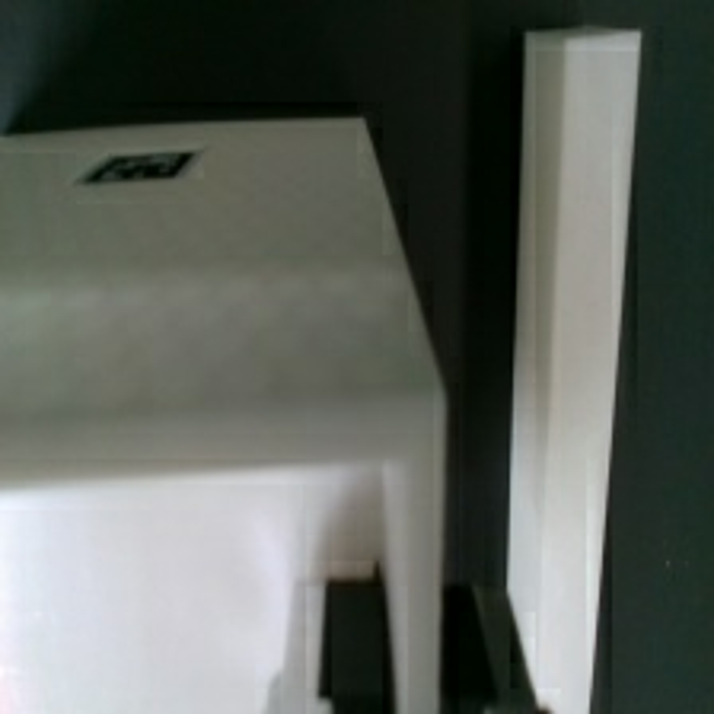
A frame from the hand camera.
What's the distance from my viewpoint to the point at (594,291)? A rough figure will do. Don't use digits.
One hundred forty-eight millimetres.
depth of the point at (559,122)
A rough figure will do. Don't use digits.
One hundred forty-three millimetres.
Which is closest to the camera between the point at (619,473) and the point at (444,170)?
The point at (444,170).
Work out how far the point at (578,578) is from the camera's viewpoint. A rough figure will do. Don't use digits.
One hundred sixty-eight millimetres.
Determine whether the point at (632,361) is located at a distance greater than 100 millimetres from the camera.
Yes.
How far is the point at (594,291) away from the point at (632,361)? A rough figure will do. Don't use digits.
Fifty-three millimetres.
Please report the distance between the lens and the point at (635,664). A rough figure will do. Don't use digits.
Two hundred fifteen millimetres.
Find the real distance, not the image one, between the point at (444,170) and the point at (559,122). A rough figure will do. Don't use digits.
Thirty-eight millimetres.
